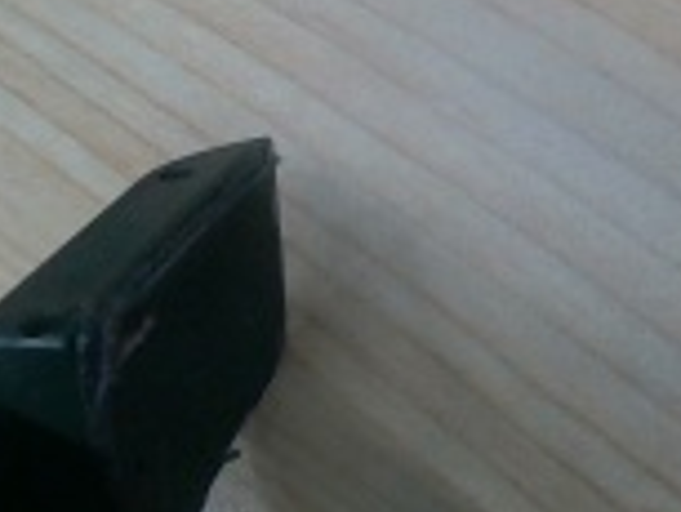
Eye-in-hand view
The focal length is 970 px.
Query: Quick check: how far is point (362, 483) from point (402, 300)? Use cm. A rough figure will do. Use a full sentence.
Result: The estimated distance from point (402, 300) to point (362, 483) is 2 cm.
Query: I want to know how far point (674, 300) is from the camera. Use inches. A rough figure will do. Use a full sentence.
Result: The distance from the camera to point (674, 300) is 4 in.
